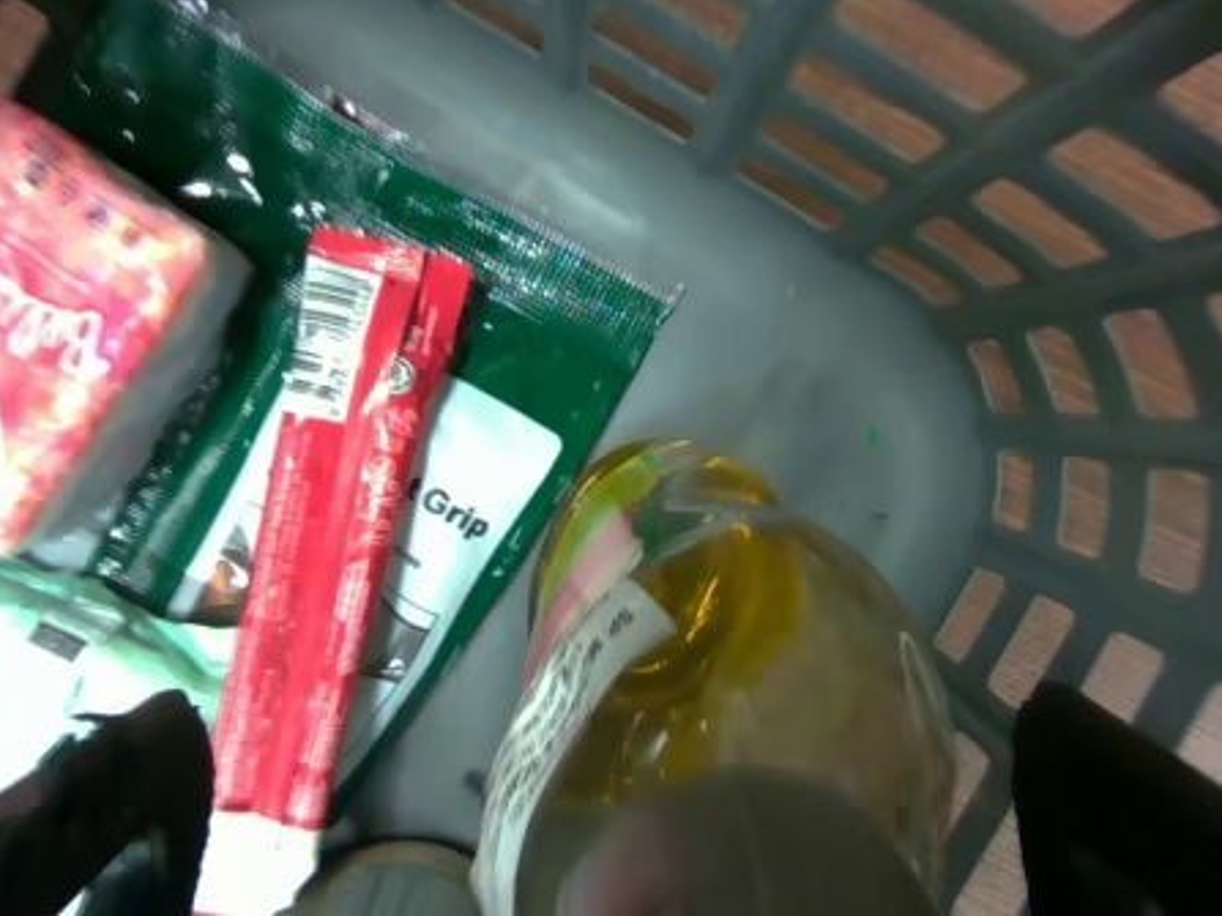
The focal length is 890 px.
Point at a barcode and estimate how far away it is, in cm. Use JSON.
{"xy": [337, 288], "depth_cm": 18.3}
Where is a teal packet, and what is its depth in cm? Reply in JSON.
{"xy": [173, 97], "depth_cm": 19.0}
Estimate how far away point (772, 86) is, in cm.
14.4
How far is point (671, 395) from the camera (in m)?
0.21
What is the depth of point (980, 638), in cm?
18.9
